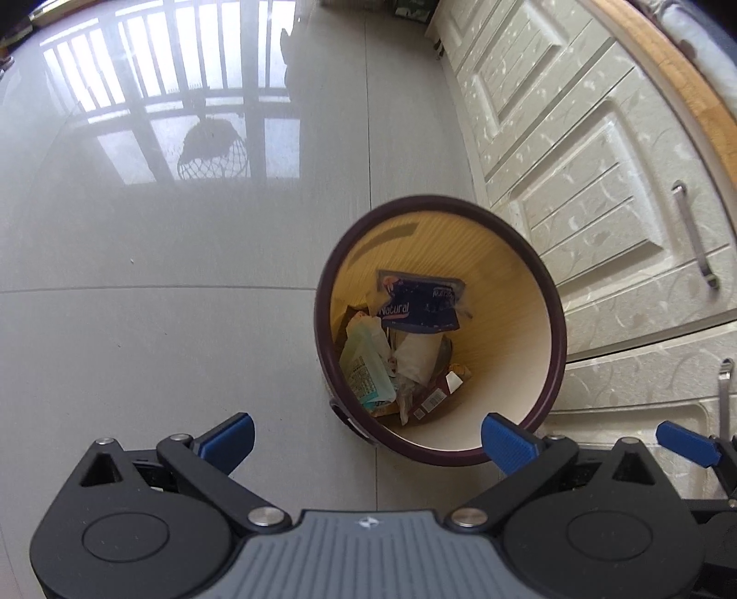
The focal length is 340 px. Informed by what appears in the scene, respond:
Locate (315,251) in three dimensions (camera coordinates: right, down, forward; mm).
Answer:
(-86, -140, 548)

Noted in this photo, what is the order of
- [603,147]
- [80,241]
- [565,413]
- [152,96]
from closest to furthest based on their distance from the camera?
[603,147]
[565,413]
[80,241]
[152,96]

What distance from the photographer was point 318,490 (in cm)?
47.3

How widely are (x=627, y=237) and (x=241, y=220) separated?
1.833 feet

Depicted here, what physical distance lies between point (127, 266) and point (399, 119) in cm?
62.9

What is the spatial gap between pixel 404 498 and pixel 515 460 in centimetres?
44.1

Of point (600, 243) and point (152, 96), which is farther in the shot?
point (152, 96)

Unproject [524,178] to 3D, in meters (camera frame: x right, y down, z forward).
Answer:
(0.241, -0.245, 0.451)

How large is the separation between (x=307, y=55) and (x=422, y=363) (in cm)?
81.6

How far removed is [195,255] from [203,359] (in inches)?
6.84

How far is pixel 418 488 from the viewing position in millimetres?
505

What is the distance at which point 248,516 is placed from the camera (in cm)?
6.0

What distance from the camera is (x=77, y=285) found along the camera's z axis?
0.44m

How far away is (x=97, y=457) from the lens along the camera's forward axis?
2.82 inches

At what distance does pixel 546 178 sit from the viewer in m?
0.40

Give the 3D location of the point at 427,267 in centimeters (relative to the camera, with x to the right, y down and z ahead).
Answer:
(7.5, -8.8, 42.5)

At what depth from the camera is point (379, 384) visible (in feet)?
1.25

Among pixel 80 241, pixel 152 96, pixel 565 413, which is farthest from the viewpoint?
pixel 152 96

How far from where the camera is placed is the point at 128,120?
0.52 m

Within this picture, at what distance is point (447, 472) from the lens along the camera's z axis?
0.52 m

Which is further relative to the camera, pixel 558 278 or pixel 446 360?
pixel 446 360

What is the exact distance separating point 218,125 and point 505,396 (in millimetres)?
709

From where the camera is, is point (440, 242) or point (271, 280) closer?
point (440, 242)
